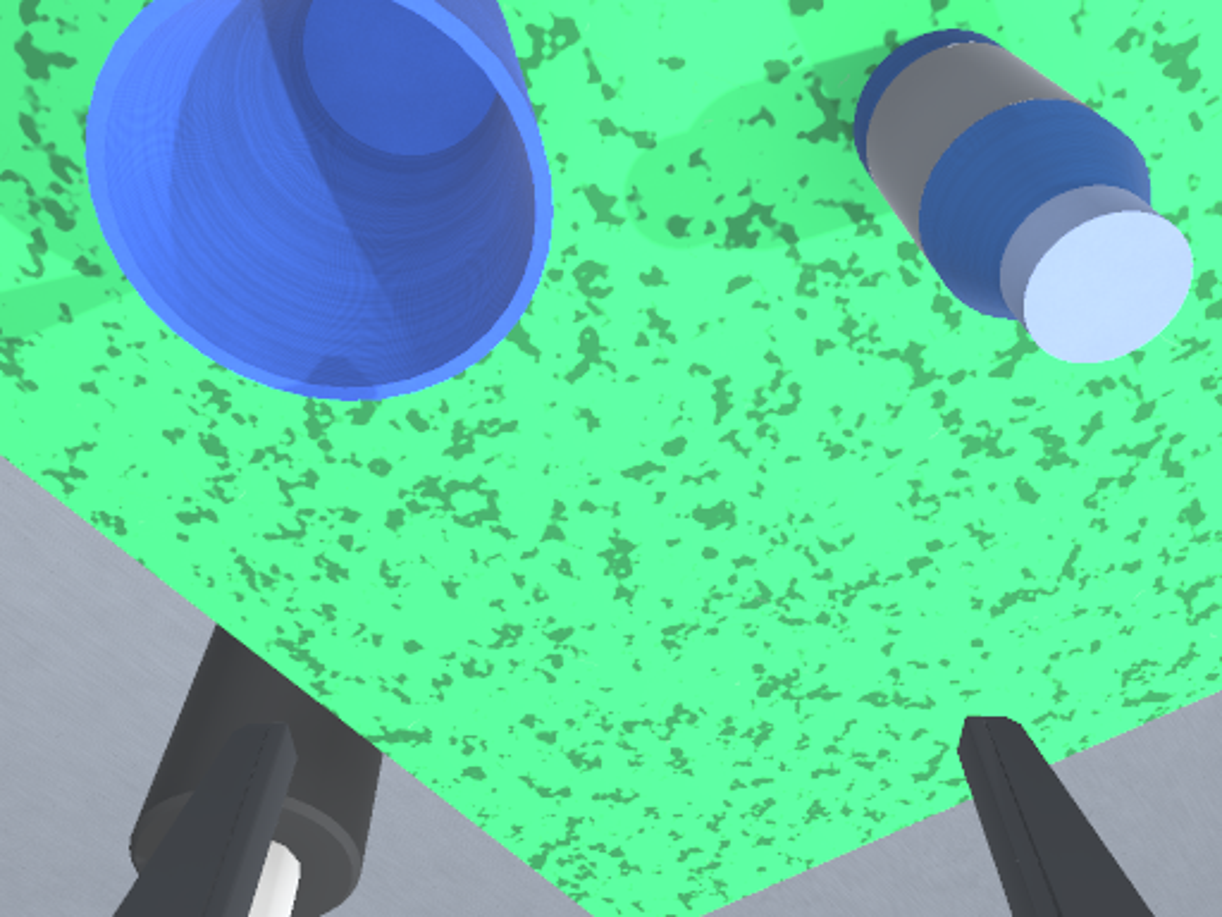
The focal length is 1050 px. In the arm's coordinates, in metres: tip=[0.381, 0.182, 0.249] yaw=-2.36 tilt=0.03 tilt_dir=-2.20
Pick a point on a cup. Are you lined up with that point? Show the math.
Cup: at (323, 185)
Spot straight below the gripper: (590, 110)
Offset right in the image ≈ -0.064 m
Offset up in the image ≈ -0.007 m
Image right, in the arm's axes = (cos(yaw), sin(yaw)) = (cos(-2.36), sin(-2.36)) = (-0.710, -0.704)
Image up, in the arm's axes = (-sin(yaw), cos(yaw)) = (0.704, -0.710)
Move = offset right × image right + offset up × image up = -0.064 × (-0.710, -0.704) + (-0.007) × (0.704, -0.710) = (0.041, 0.050) m
New position = tip + move = (0.381, 0.182) + (0.041, 0.050) = (0.422, 0.232) m
Distance to move = √(0.041² + 0.050²) = 0.065 m
Lined up (within 0.02 m)? 0.065 ≥ 0.02, so no
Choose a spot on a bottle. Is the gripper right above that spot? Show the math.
Bottle: at (1022, 197)
Spot straight below the gripper: (590, 110)
Offset right in the image ≈ 0.080 m
Offset up in the image ≈ 0.007 m, after correcting for the viewing angle (in raw pixels, the point is below the landing spot)
Image right, in the arm's axes = (cos(yaw), sin(yaw)) = (cos(-2.36), sin(-2.36)) = (-0.710, -0.704)
Image up, in the arm's axes = (-sin(yaw), cos(yaw)) = (0.704, -0.710)
Move = offset right × image right + offset up × image up = 0.080 × (-0.710, -0.704) + 0.007 × (0.704, -0.710) = (-0.052, -0.061) m
New position = tip + move = (0.381, 0.182) + (-0.052, -0.061) = (0.329, 0.121) m
Distance to move = √((-0.052)² + (-0.061)²) = 0.080 m
Lined up (within 0.02 m)? 0.080 ≥ 0.02, so no
